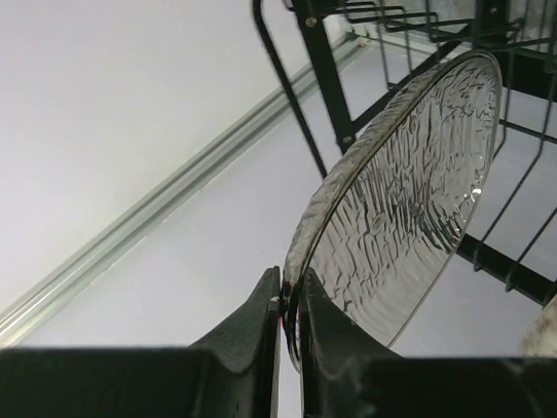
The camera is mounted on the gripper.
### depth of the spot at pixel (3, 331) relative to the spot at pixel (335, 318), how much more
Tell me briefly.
Estimated 0.416 metres.

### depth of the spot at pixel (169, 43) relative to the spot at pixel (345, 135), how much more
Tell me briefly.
Estimated 0.185 metres.

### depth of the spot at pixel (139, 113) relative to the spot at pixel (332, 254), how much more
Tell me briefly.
Estimated 0.352 metres.

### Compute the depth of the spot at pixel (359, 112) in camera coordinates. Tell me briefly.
Roughly 0.560 metres.

